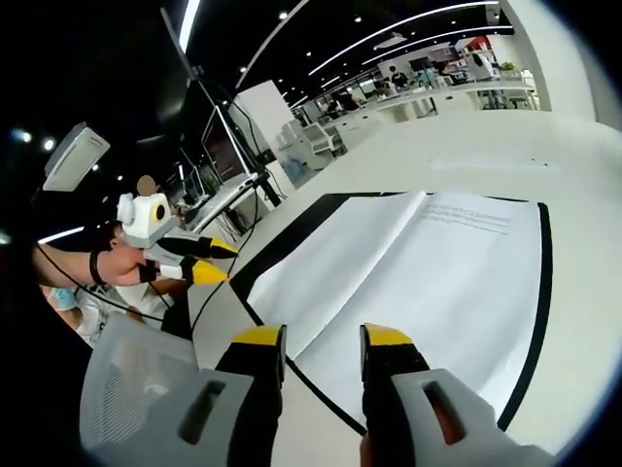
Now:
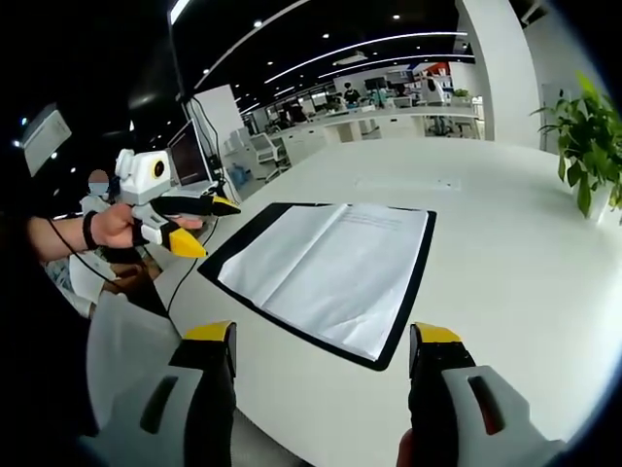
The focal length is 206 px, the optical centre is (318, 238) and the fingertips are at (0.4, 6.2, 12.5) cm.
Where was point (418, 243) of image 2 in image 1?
[538, 254]
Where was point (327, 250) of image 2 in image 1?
[409, 261]
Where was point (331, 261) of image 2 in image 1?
[418, 278]
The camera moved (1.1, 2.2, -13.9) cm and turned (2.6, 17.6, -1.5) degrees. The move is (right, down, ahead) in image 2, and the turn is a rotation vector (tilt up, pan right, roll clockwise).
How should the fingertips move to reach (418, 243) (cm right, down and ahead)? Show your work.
In image 1: (538, 254)
Lens distortion: too large to triangulate
Estimated depth: about 31.2 cm
Right of the camera: about 16.4 cm
Down from the camera: about 0.9 cm
From the fingertips = (right, down, depth) - fingertips = (16.4, 0.9, 31.2) - (0.4, 6.2, 12.5) = (16.0, -5.3, 18.7) cm
Between the fingers? no
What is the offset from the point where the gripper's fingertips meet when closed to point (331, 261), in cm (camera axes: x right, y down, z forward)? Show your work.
In image 1: (418, 278)
Lens distortion: too large to triangulate
Estimated depth: about 33.3 cm
Right of the camera = (x - centre x) * depth / focal length = (331 - 318) * 33.3 / 206 = 2.1 cm
Down from the camera = (y - centre y) * depth / focal length = (261 - 238) * 33.3 / 206 = 3.7 cm
From the fingertips = (right, down, depth) - fingertips = (2.1, 3.7, 33.3) - (0.4, 6.2, 12.5) = (1.7, -2.5, 20.8) cm
Between the fingers? no
